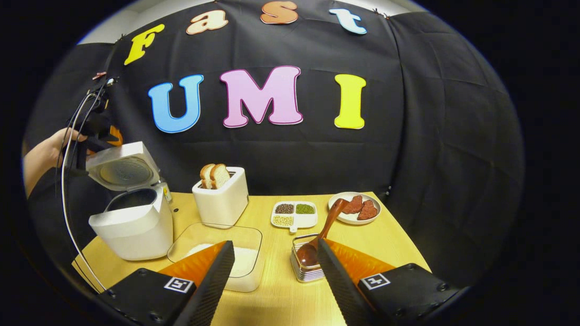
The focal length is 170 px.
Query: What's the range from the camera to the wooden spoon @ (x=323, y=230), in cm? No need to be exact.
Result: 33 cm.
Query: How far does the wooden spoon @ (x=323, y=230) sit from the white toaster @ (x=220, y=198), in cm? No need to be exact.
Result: 31 cm.
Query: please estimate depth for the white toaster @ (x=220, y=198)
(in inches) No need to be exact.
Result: 18 in.
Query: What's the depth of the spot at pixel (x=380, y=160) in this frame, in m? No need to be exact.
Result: 0.84 m.
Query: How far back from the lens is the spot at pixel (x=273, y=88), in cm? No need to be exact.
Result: 68 cm.
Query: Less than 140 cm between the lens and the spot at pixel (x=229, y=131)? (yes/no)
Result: Yes.
